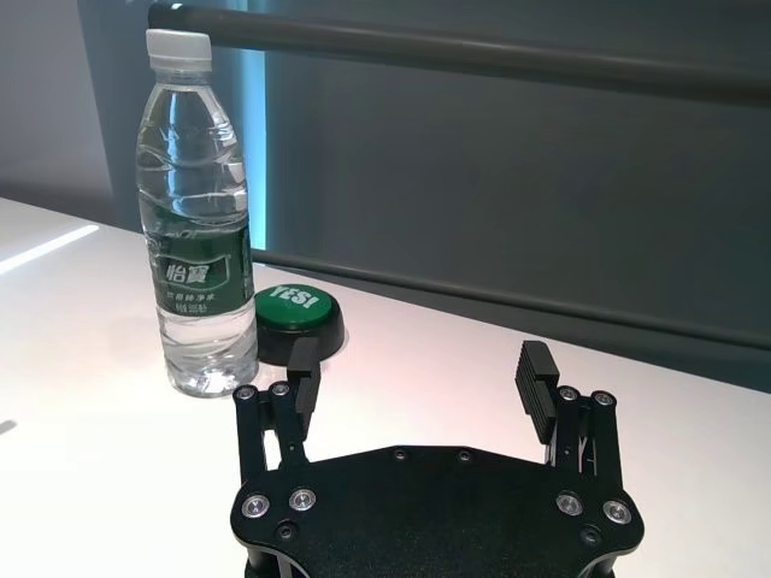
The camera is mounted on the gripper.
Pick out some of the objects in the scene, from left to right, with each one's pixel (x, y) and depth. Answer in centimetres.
1. clear plastic water bottle: [192, 183], 26.0 cm
2. green push button: [294, 306], 37.9 cm

